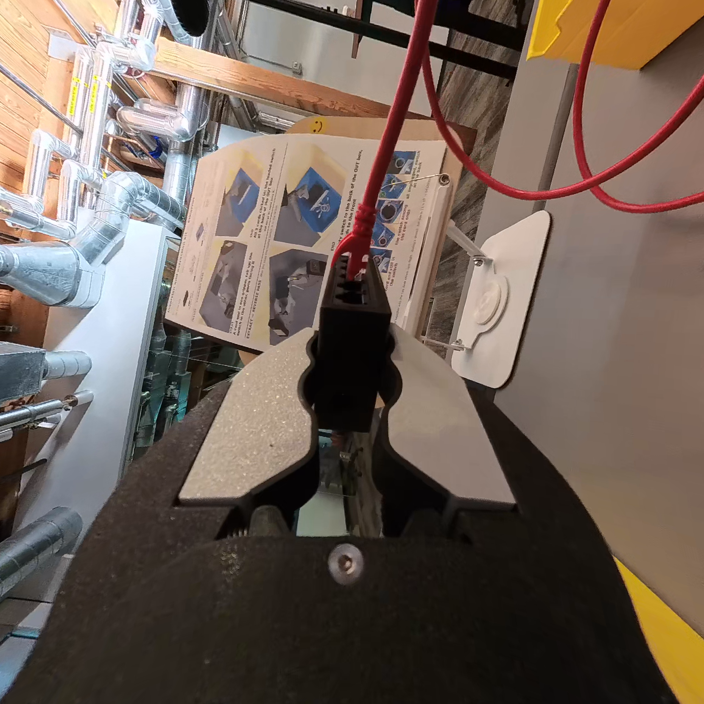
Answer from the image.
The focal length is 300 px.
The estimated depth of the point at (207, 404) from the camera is 3.3 in.
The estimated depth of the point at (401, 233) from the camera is 13.8 in.
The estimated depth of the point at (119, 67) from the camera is 88.7 in.
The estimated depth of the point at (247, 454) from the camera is 2.8 in.
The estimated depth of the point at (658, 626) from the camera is 6.3 in.
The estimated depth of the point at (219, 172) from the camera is 18.2 in.
